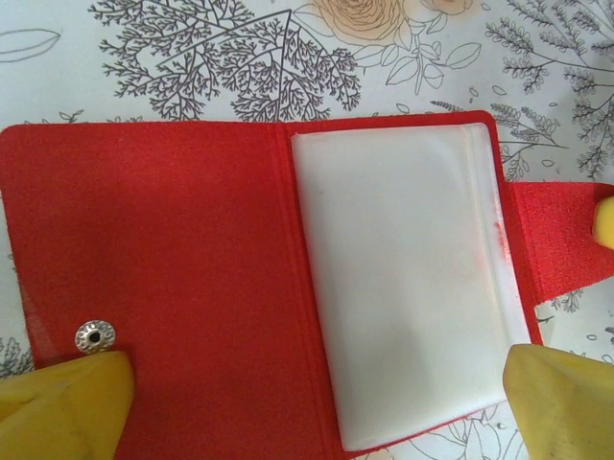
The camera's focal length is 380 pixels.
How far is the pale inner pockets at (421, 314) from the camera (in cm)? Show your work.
Physical size ≈ 10.4 cm
Edges: (389, 128), (441, 424)
Apparent size = √((441 - 389)² + (424 - 128)²) = 301 px
Distance from the camera = focal length · physical size / apparent size = 380 · 10.4 / 301 = 13.1 cm
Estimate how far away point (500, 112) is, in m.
0.152
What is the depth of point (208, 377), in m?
0.106
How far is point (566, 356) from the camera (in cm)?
8.2
